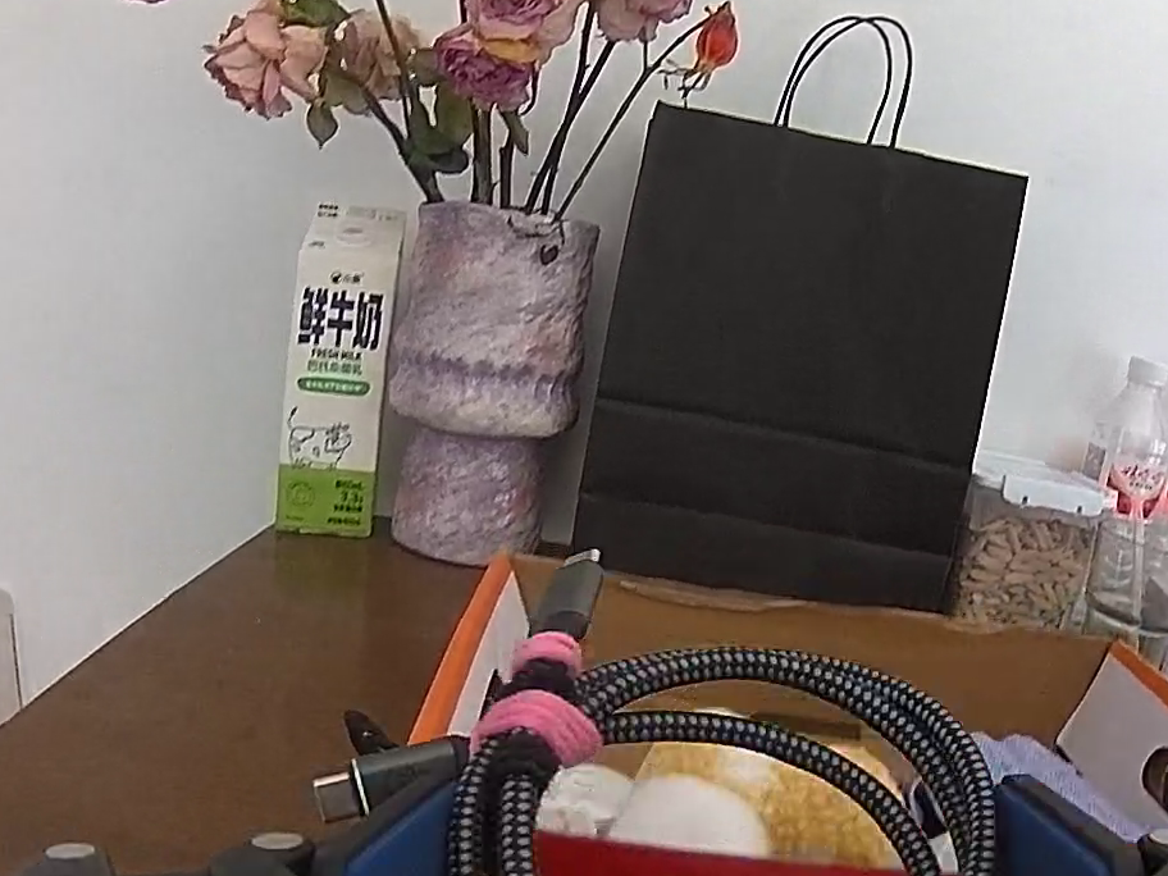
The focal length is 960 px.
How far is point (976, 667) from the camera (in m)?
0.485
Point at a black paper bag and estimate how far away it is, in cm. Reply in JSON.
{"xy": [804, 318], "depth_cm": 59.9}
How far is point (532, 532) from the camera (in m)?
0.665
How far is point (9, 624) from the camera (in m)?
0.746
